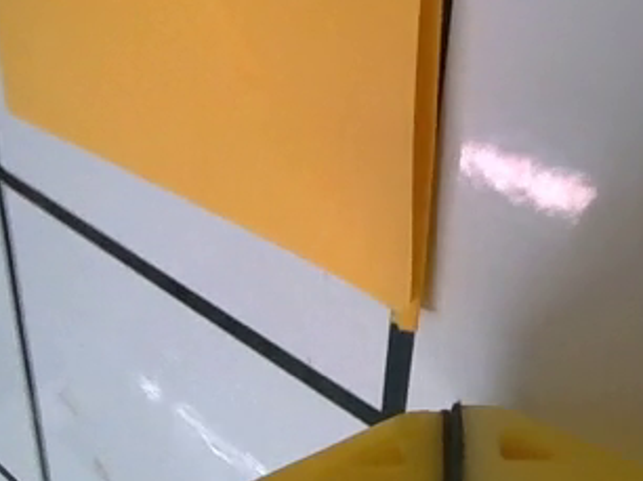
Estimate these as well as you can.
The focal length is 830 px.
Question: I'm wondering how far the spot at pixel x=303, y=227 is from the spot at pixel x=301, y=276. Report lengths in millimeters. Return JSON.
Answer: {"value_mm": 8}

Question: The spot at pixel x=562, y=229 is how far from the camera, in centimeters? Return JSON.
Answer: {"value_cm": 8.4}

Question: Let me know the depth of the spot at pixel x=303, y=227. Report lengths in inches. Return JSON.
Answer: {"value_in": 4.4}

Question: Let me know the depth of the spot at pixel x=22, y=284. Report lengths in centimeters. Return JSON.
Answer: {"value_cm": 18.5}

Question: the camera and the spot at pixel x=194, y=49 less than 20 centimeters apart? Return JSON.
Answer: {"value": true}

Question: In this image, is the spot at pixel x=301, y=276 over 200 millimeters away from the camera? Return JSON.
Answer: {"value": false}

